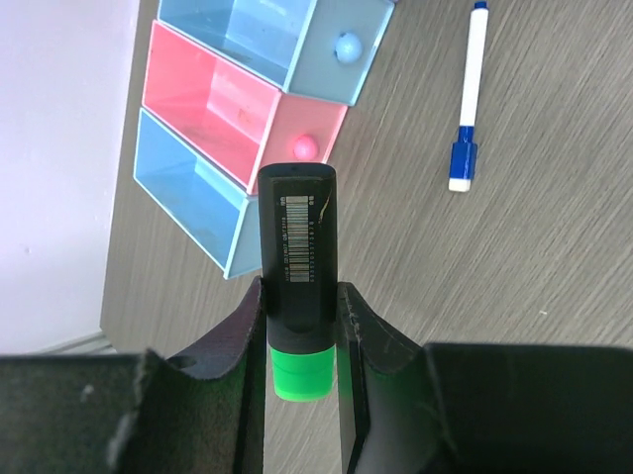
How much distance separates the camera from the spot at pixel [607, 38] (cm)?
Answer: 19.8
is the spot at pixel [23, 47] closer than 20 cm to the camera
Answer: no
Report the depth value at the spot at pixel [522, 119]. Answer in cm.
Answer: 22.7
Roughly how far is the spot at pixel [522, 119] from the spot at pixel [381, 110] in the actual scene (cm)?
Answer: 9.5
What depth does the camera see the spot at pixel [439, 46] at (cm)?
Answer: 25.1
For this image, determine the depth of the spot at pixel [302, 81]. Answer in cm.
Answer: 24.4
